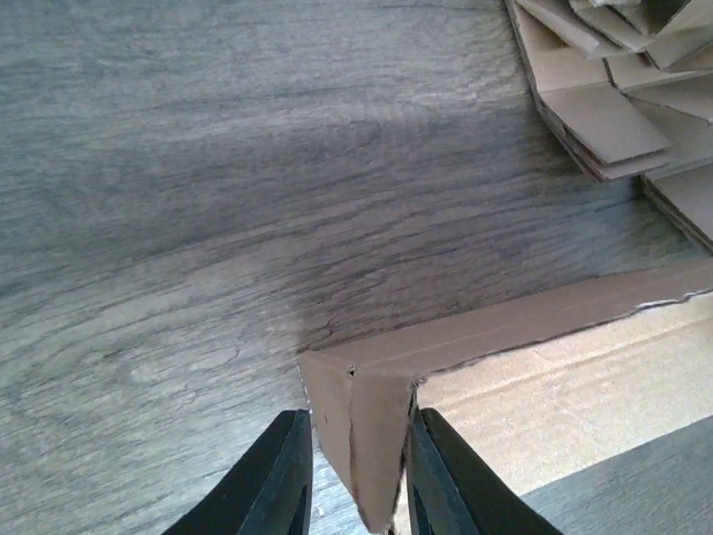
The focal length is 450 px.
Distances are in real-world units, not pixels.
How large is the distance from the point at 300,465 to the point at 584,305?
145 millimetres

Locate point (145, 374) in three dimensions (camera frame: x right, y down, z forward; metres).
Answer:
(-0.094, 0.048, 0.199)

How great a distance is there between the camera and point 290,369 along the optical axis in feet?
0.706

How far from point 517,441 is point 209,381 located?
0.446ft

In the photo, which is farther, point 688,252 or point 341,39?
point 688,252

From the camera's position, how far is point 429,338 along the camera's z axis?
176 millimetres

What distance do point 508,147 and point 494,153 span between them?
0.010 m

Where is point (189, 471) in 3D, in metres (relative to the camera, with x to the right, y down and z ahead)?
(-0.074, 0.091, 0.199)

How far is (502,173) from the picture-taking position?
0.258 metres

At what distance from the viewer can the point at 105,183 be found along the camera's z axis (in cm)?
20.4

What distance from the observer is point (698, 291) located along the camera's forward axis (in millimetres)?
160

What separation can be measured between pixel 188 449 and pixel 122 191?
120 mm

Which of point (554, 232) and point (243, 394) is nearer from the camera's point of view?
point (243, 394)

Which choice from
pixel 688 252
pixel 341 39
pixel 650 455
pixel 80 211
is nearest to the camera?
pixel 80 211

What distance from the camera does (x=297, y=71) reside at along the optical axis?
0.765ft

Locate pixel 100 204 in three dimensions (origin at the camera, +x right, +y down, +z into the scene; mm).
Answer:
(-115, -29, 202)

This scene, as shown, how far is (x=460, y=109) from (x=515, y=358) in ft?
0.554

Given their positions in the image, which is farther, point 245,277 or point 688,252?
point 688,252

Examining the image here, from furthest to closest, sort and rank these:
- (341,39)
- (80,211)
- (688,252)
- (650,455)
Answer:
(688,252) > (650,455) > (341,39) > (80,211)

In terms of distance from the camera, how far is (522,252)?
255 millimetres

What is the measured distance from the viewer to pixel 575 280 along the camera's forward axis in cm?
26.2

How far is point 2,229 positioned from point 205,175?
8.7 cm

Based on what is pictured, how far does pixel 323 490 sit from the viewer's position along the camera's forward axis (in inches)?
8.36
